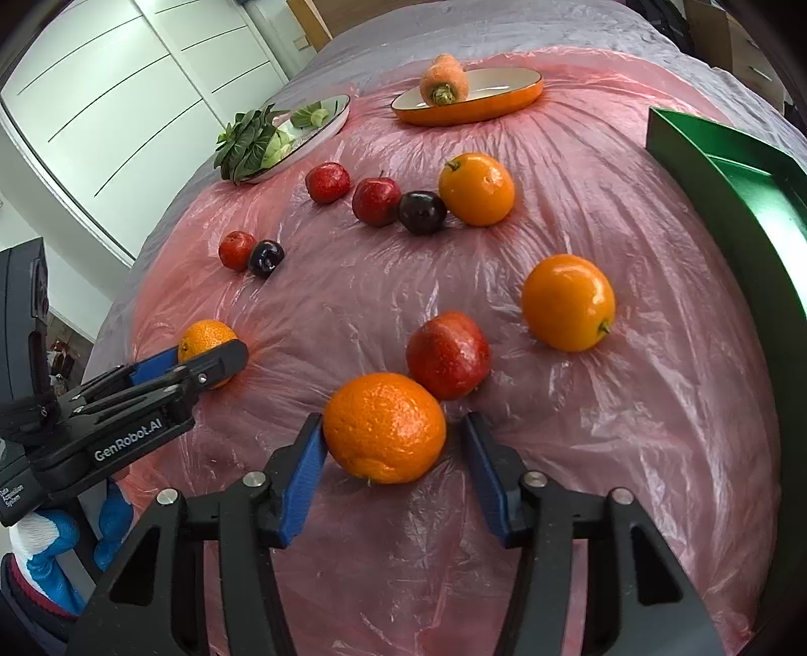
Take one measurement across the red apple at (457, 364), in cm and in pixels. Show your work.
True size ≈ 3.0 cm
Edges: (421, 326), (478, 386)
Apparent size = sqrt((478 - 421)^2 + (386 - 326)^2) = 83 px
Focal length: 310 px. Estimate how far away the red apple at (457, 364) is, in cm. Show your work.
Distance from the camera = focal length * true size / apparent size = 310 * 3.0 / 83 = 11.2 cm
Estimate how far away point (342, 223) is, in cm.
19.9
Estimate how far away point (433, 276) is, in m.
0.14
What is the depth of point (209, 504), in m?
0.07
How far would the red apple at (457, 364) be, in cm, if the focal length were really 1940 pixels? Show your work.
Distance from the camera = focal length * true size / apparent size = 1940 * 3.0 / 83 = 70.1 cm
